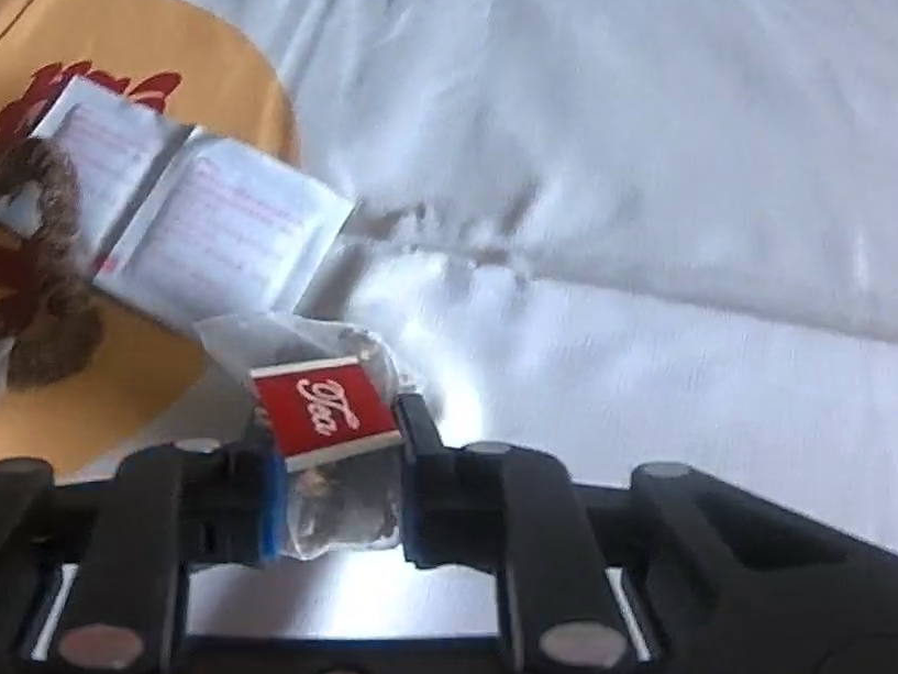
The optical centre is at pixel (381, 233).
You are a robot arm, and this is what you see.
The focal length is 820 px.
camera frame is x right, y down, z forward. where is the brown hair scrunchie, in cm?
(-9.3, 1.2, 20.8)
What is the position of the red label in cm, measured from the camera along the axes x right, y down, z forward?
(-0.3, 3.0, 12.2)
